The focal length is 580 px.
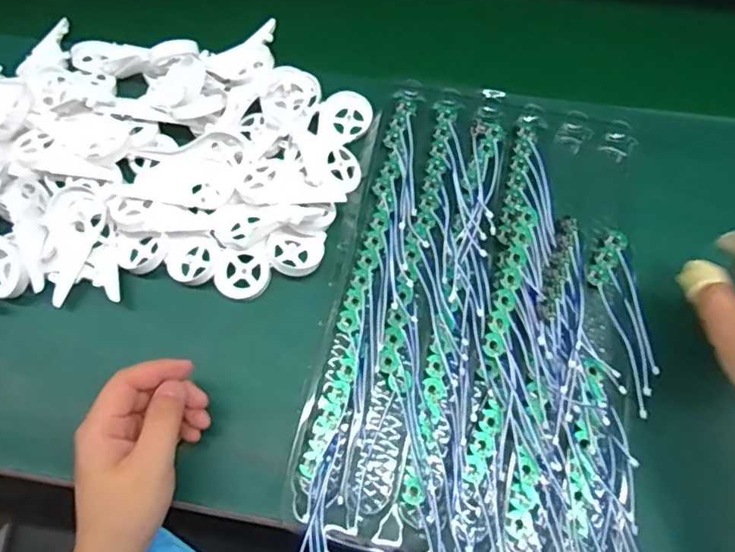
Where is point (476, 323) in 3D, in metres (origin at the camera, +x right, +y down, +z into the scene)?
(0.081, 0.034, 0.448)

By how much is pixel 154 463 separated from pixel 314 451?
113mm

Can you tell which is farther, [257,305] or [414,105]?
[414,105]

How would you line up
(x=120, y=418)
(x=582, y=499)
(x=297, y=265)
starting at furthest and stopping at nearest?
(x=297, y=265) → (x=582, y=499) → (x=120, y=418)

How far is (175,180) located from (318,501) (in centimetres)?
27.8

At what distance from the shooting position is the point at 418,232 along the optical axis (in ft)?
1.576

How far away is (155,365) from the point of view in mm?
389

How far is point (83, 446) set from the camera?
35.9cm

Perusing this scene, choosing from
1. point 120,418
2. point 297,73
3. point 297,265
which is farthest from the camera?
point 297,73

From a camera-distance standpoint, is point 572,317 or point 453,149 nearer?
point 572,317

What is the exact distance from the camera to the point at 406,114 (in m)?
0.519

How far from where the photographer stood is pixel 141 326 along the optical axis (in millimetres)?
463

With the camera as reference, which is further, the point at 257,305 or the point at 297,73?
the point at 297,73

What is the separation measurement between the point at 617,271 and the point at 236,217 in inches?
12.24

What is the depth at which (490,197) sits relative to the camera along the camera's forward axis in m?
0.493

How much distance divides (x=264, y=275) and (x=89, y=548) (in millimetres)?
219

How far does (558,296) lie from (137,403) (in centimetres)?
31.3

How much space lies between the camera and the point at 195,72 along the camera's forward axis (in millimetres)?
477

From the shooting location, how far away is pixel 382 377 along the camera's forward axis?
44.2 centimetres

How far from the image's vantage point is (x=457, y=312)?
18.17 inches

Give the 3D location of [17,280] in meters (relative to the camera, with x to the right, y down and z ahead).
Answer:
(-0.278, 0.003, 0.446)

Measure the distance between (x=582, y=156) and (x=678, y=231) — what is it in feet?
0.503

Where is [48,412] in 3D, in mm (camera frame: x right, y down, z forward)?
(-247, 105, 442)
